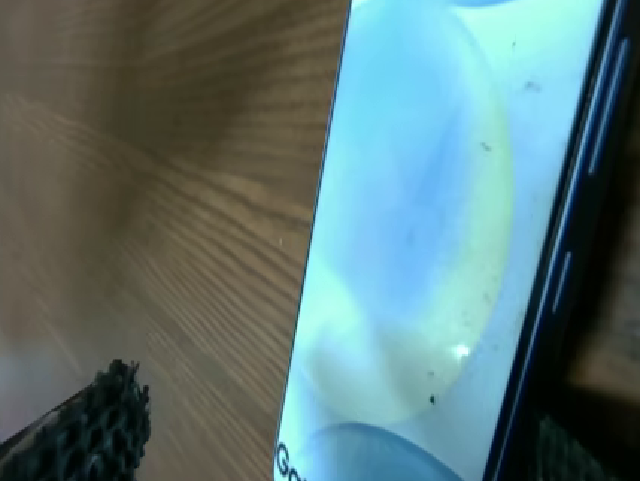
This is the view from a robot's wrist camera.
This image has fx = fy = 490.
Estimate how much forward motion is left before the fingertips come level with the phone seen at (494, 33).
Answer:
About 0.8 inches along the axis.
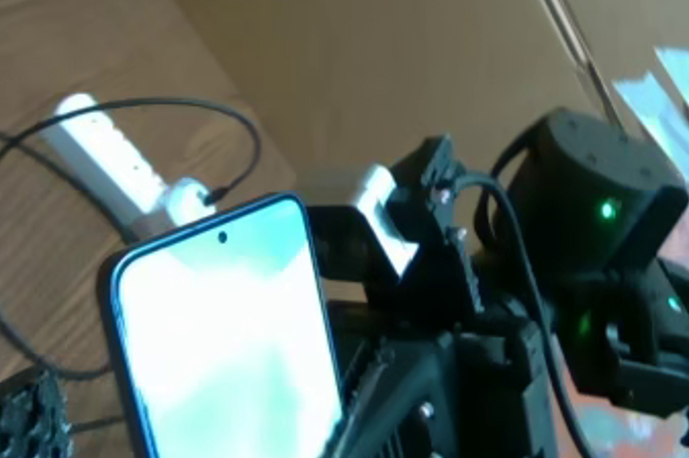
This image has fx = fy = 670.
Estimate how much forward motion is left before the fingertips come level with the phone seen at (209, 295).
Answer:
About 2.9 inches along the axis.
